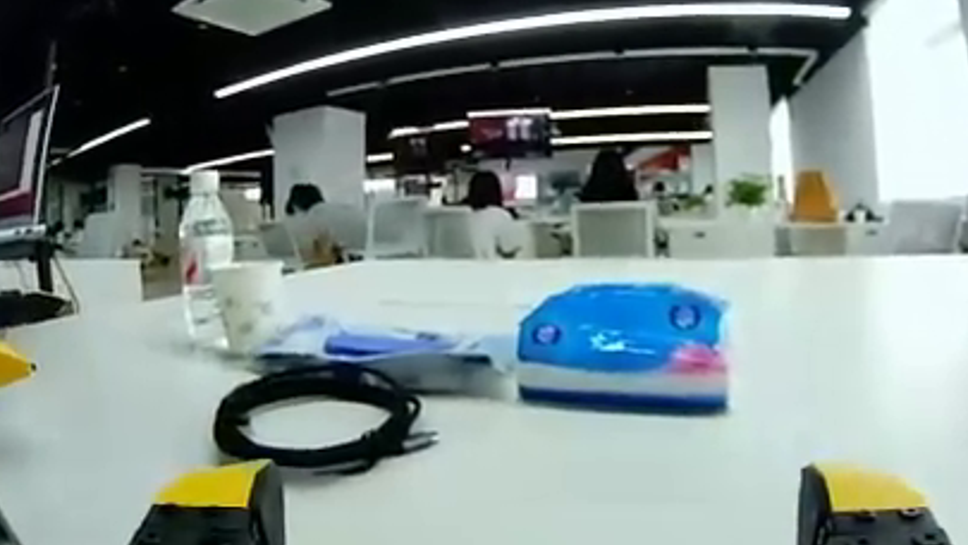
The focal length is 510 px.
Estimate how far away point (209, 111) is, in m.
4.798
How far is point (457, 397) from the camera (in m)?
0.331
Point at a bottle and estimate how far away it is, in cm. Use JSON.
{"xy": [206, 240], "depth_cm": 42.4}
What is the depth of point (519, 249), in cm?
340.6
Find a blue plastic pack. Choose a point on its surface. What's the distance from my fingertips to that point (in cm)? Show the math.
Where the fingertips would meet: pixel (578, 451), depth ≈ 12.8 cm
Blue plastic pack: pixel (605, 345), depth ≈ 30.5 cm
Ahead = object depth - fingertip depth = 30.5 - 12.8 = 17.7 cm
Right of the fingertips ≈ 3.2 cm
Down from the fingertips ≈ 0.6 cm
Straight-line distance = √(ahead² + right² + down²) = √(17.7² + 3.2² + 0.6²) = 18.0 cm
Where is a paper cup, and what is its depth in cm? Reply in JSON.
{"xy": [249, 288], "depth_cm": 40.2}
